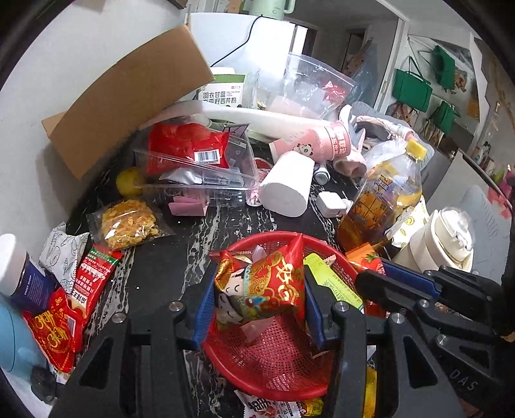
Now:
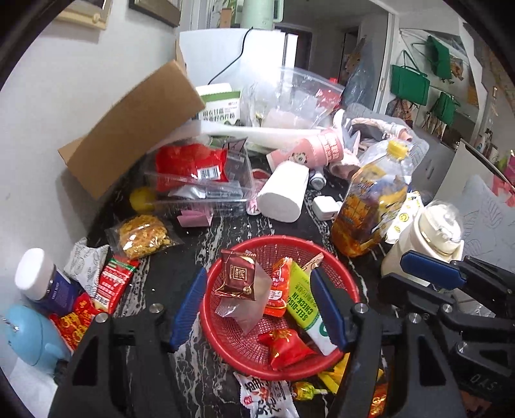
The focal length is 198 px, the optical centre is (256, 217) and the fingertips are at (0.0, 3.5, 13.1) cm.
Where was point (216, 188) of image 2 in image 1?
[214, 174]
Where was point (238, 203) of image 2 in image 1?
[238, 192]
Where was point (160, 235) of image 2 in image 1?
[148, 224]
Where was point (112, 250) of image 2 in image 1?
[92, 239]
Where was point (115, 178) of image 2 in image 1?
[101, 154]
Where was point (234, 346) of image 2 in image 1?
[233, 358]
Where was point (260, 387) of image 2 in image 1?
[267, 406]
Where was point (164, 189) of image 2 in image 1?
[156, 171]
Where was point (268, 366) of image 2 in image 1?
[272, 382]
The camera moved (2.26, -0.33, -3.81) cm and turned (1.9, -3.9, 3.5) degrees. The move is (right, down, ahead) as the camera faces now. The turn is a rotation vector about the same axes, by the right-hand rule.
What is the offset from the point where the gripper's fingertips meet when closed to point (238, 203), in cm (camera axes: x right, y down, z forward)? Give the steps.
Match in image 1: (238, 192)
Lens distortion: small
Corrected for the turn = (238, 192) rotated by (-1.9, 3.9, -3.5) degrees = (250, 199)
Disparity in x = 250 - 238 = 12 px
Pixels from centre = 250 - 256 = -6 px
Depth = (focal length * move right - pixels from centre * move ahead) / disparity = (198 * 2.26 - (-6) * (-3.81)) / 12 = (447.48 - 22.86) / 12 = 424.62 / 12 = 35.4 cm
Right of the camera = (x - centre x) * depth / focal length = (238 - 256) * 35.4 / 198 = -3.2 cm
Down from the camera = (y - centre y) * depth / focal length = (203 - 217) * 35.4 / 198 = -2.5 cm
Offset = (right, down, depth) - fingertips = (-3.2, -2.5, 35.4) - (0.0, 3.5, 13.1) = (-3.2, -6.0, 22.3) cm
Would closing now pinch that exact spot? no
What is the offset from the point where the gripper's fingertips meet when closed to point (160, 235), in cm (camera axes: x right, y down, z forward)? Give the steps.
Match in image 1: (148, 224)
Lens distortion: too large to triangulate
Depth by eye: about 29.5 cm
Right of the camera: about -15.6 cm
Down from the camera: about 2.9 cm
Offset = (right, down, depth) - fingertips = (-15.6, 2.9, 29.5) - (0.0, 3.5, 13.1) = (-15.6, -0.6, 16.4) cm
Would closing now pinch that exact spot? no
